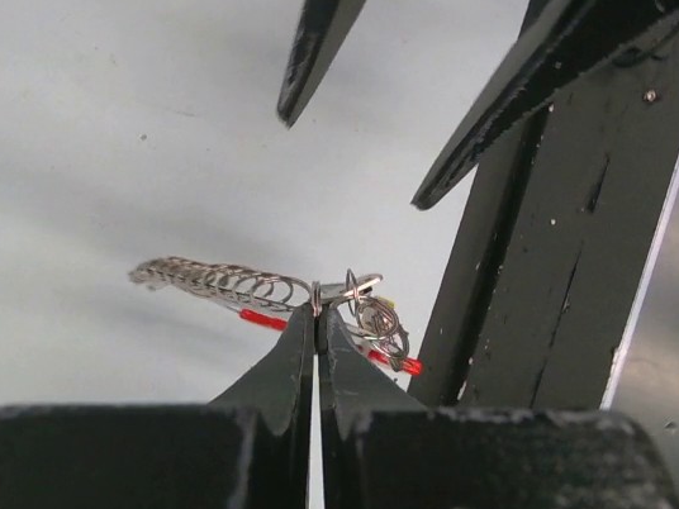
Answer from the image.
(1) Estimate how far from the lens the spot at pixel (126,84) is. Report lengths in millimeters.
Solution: 352 mm
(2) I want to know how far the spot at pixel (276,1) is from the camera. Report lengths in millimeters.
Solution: 366 mm
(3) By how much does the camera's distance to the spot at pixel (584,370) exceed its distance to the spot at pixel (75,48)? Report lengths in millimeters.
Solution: 57 mm
